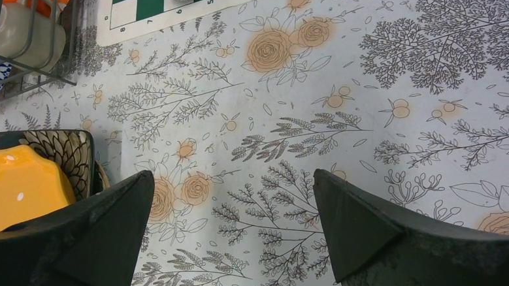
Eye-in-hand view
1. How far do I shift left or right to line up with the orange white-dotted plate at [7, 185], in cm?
About 22.4cm to the left, I think.
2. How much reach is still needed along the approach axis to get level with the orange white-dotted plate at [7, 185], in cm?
6.2cm ahead.
